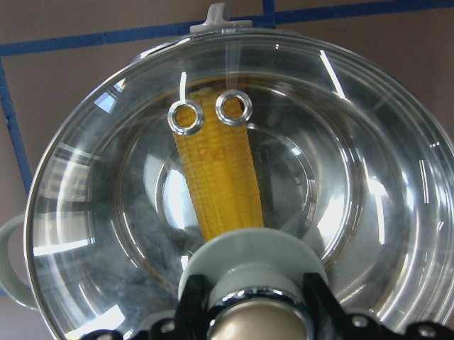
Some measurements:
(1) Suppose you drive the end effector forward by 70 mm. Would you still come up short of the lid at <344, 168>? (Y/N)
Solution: Y
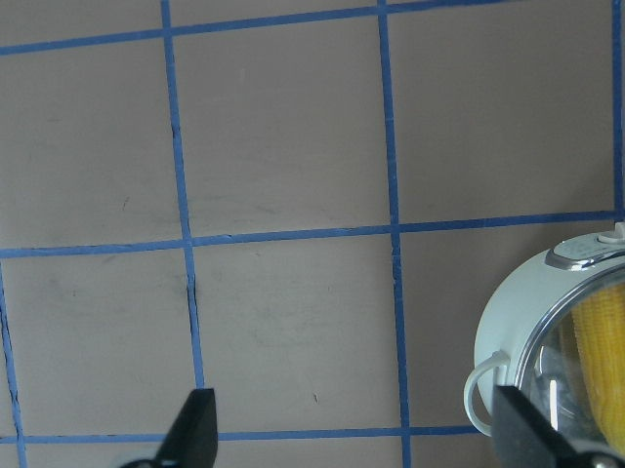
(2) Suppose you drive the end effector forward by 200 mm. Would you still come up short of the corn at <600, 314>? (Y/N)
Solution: Y
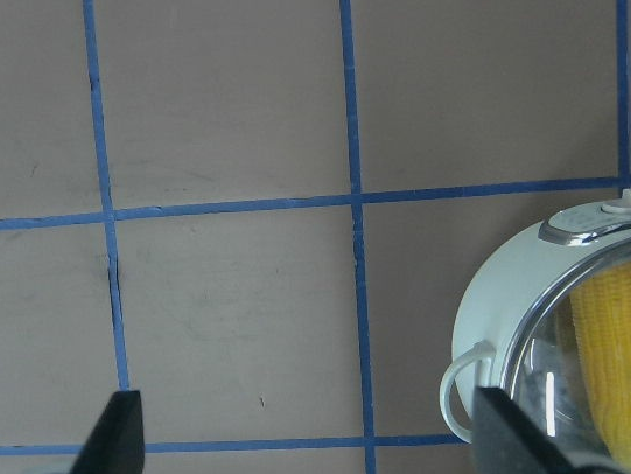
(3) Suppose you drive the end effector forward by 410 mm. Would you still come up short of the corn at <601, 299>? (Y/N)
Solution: N
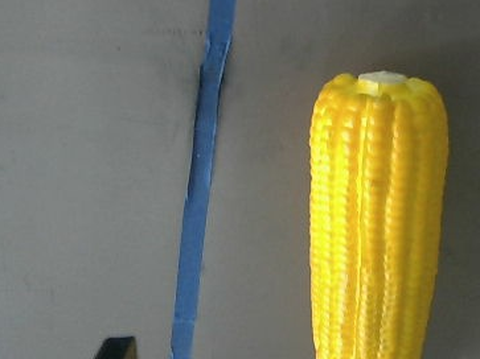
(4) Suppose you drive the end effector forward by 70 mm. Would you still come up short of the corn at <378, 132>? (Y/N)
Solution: N
